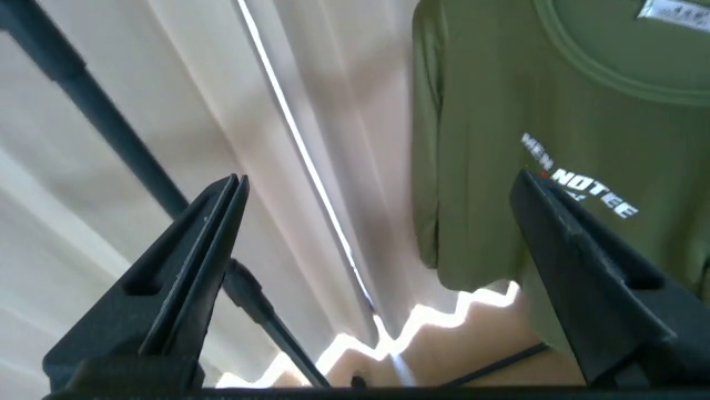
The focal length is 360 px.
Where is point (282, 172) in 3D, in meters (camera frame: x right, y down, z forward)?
(-0.114, -0.044, 0.588)

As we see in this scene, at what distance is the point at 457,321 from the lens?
1.07 m

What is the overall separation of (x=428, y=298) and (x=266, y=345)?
0.45 metres

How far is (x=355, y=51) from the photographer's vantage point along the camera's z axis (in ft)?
1.61

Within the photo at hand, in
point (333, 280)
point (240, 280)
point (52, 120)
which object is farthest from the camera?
point (333, 280)

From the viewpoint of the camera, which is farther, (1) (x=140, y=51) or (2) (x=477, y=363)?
(2) (x=477, y=363)

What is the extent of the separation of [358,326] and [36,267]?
2.282 ft

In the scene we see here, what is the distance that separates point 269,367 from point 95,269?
570mm

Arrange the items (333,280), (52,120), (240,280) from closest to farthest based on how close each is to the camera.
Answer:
(240,280) < (52,120) < (333,280)

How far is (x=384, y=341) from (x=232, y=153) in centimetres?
74.3

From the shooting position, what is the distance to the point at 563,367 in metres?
0.93

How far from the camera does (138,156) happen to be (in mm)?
246

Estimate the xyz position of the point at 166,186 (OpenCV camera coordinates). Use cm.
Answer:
(-14.0, -1.0, 26.9)

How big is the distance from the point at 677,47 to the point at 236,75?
439 millimetres

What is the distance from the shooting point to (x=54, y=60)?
196 mm

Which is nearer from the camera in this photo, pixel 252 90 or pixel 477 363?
pixel 252 90

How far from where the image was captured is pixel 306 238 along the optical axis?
700 mm

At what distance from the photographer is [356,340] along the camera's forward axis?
1.00 metres

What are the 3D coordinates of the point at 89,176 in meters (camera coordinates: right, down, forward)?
(-0.376, -0.033, 0.505)

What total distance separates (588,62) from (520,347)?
3.097 ft

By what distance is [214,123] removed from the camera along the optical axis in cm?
50.7

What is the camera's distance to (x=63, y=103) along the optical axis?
0.44m

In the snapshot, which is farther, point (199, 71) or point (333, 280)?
point (333, 280)
